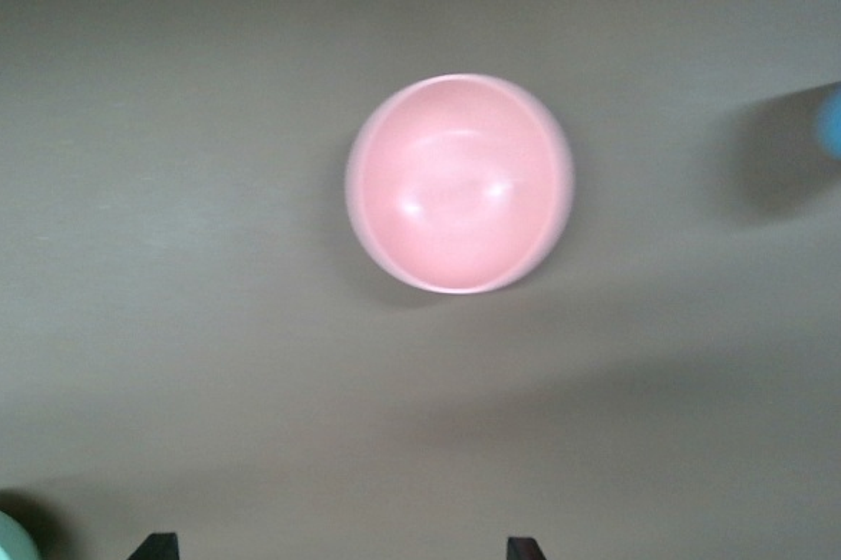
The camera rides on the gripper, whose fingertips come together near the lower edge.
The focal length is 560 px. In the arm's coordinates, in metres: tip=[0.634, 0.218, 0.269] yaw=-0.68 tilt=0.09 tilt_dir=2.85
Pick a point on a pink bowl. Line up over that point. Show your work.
Pink bowl: pixel (458, 183)
Where the gripper would land: (397, 371)
Offset right in the image: about 0.045 m
Offset up in the image: about 0.140 m
Image right, in the arm's axes = (cos(yaw), sin(yaw)) = (cos(-0.68), sin(-0.68)) = (0.778, -0.629)
Image up, in the arm's axes = (-sin(yaw), cos(yaw)) = (0.629, 0.778)
Move = offset right * image right + offset up * image up = 0.045 * (0.778, -0.629) + 0.140 * (0.629, 0.778) = (0.123, 0.081) m
New position = tip + move = (0.634, 0.218) + (0.123, 0.081) = (0.757, 0.299) m
Length of the move = sqrt(0.123^2 + 0.081^2) = 0.147 m
Lined up before the move (within 0.02 m)? 0.147 >= 0.02, so no
